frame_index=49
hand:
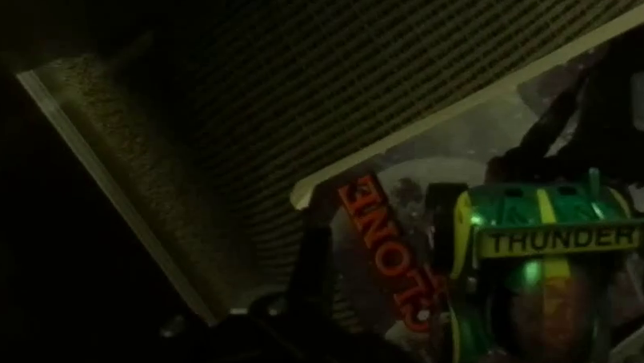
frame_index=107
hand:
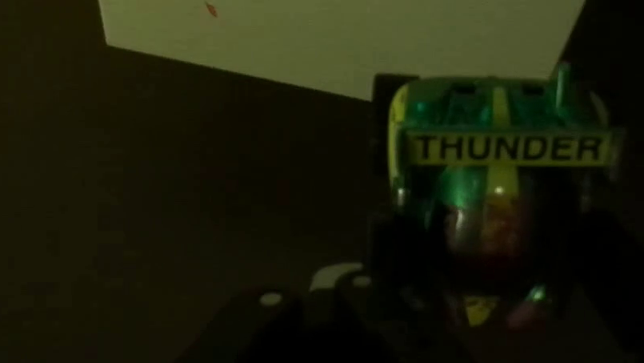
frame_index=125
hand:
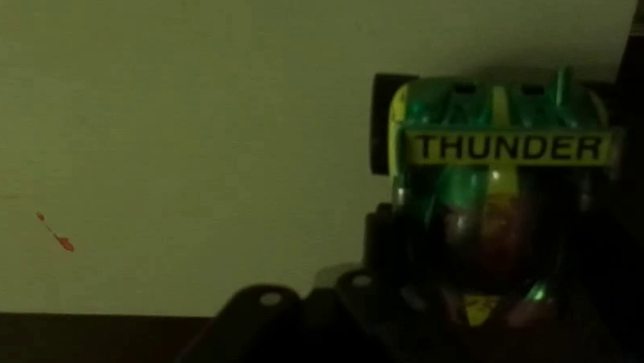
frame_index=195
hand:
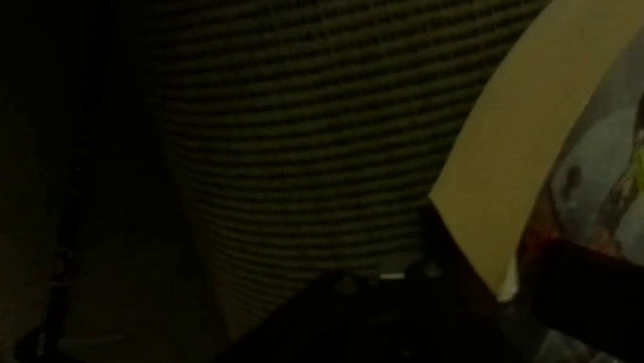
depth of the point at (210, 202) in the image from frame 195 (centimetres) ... 23
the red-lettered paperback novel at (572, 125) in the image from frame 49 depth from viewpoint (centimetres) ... 20
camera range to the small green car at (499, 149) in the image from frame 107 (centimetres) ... 14
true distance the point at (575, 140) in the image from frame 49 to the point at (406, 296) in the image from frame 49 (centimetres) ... 8
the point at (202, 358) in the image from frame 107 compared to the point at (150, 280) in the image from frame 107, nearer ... point at (202, 358) in the image from frame 107
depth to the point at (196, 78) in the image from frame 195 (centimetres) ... 20
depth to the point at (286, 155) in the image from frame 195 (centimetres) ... 20
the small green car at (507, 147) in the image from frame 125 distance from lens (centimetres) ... 14
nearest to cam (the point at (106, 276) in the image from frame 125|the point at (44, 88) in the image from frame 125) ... point at (44, 88) in the image from frame 125
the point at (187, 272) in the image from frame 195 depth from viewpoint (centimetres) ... 99
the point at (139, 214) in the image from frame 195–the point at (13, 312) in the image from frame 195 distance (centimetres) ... 23
